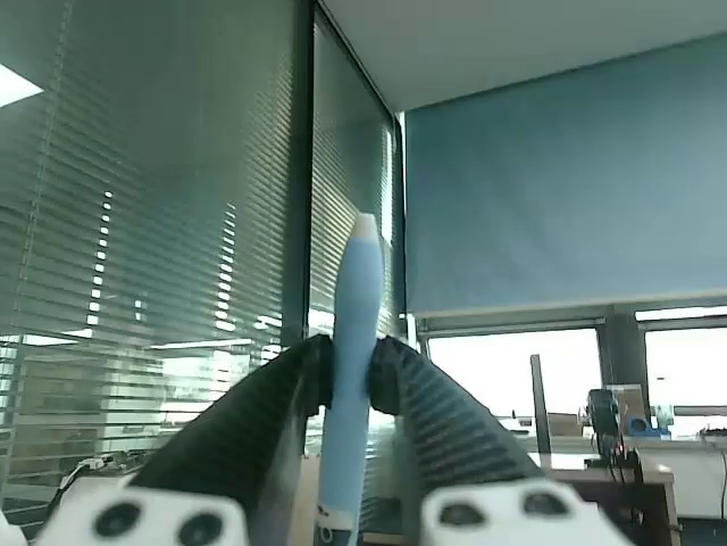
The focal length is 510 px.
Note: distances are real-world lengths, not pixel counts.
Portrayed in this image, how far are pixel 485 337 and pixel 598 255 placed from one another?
55.3cm

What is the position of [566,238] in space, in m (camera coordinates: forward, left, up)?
(2.018, -0.815, 0.112)

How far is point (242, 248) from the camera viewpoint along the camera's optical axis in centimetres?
122.0

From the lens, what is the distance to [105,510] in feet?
0.239

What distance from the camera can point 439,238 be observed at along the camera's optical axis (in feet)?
7.281

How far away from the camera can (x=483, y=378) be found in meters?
2.158

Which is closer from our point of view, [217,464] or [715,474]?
[217,464]

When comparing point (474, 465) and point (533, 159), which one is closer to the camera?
point (474, 465)

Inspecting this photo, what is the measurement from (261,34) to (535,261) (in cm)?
130.5

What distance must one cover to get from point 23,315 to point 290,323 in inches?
27.20

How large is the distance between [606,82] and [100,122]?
6.394 ft

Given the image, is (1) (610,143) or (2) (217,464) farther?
(1) (610,143)

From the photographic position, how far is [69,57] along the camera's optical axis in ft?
2.826

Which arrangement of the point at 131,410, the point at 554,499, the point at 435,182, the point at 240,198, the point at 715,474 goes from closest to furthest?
1. the point at 554,499
2. the point at 131,410
3. the point at 240,198
4. the point at 715,474
5. the point at 435,182

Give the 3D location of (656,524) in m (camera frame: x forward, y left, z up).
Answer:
(1.050, -0.610, -0.526)

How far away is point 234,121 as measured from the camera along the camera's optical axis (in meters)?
1.253

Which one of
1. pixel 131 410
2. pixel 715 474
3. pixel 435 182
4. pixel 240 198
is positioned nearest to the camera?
pixel 131 410

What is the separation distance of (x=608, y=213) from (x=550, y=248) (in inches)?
9.66

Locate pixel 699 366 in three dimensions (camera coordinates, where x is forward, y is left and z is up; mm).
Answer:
(1927, -1275, -372)

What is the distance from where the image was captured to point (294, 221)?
4.750 ft

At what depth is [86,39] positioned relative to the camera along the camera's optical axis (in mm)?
897

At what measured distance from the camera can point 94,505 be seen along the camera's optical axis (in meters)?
0.073

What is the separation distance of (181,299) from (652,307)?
171.8 cm
